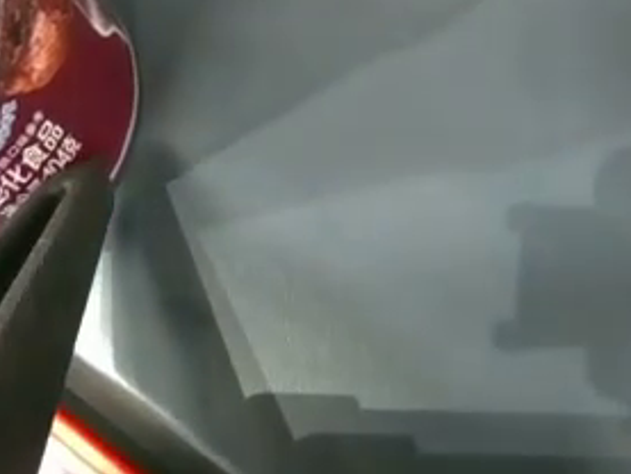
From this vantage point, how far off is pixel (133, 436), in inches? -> 5.3
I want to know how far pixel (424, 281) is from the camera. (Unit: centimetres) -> 13.0
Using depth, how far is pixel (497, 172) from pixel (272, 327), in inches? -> 1.9
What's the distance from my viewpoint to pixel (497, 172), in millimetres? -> 133
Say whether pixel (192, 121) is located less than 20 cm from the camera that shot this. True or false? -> true
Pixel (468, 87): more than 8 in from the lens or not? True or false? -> false
